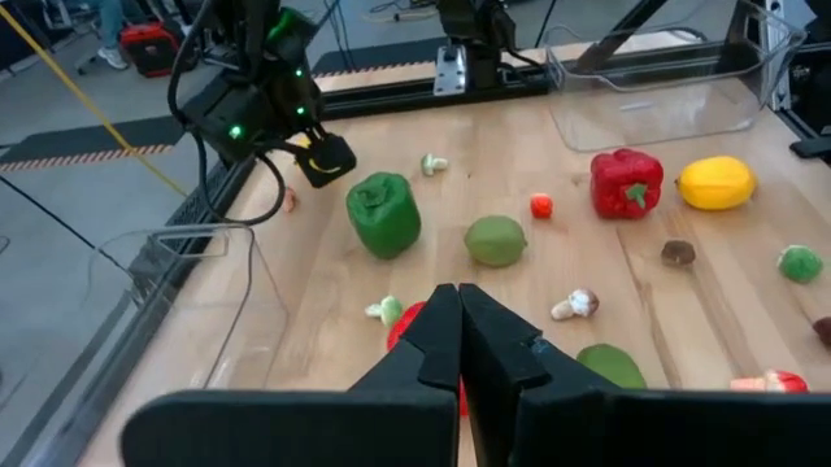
With the red pepper at 625,182 as the reference, is the green pepper at 384,213 to its left or right in the image?

Left

Is the green pepper at 384,213 too wide for the robot's fingers, which open to 10 cm?

No

